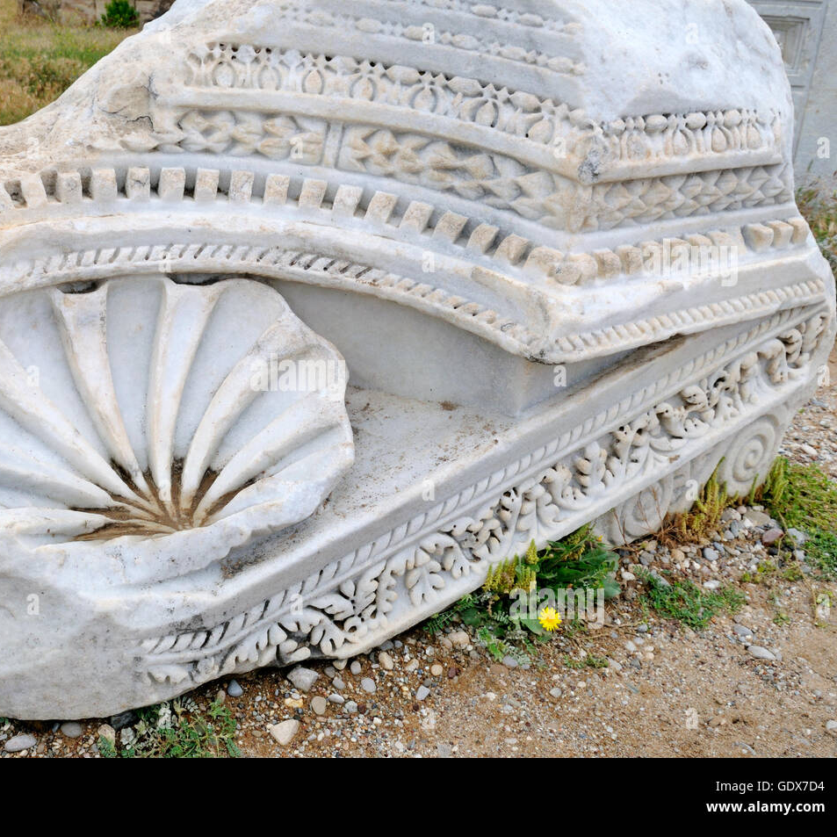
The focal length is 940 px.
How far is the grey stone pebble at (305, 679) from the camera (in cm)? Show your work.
Edges: (289, 671), (312, 687)
Actual size ≈ 7.0 cm
Size in the image = sqrt((312 - 289)^2 + (687 - 671)^2) = 28 px
Depth = focal length * actual size / size in the image = 940 * 7.0 / 28 = 235.0 cm
